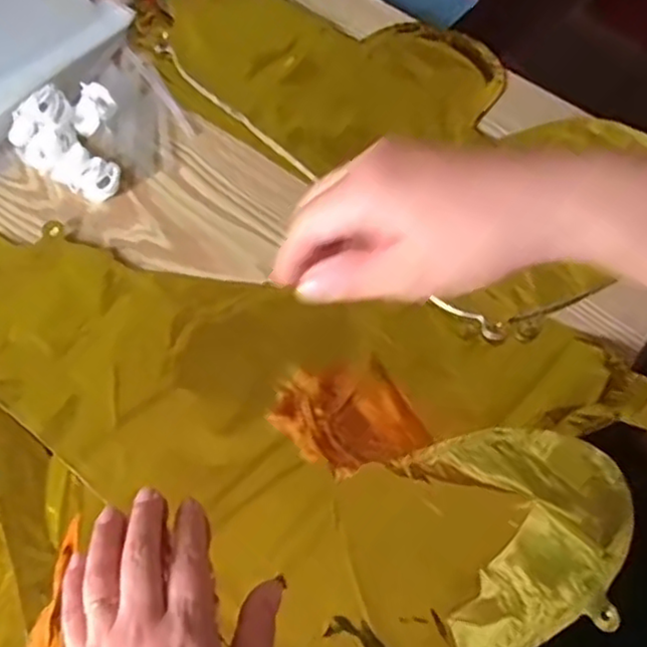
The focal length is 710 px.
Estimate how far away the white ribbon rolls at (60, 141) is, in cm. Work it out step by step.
Opposite edges: (99, 86), (99, 203)
Real span: about 8.1 cm
Span in the image = 203 - 86 = 117 px
Distance = focal length * real span / span in the image = 710 * 8.1 / 117 = 49.2 cm
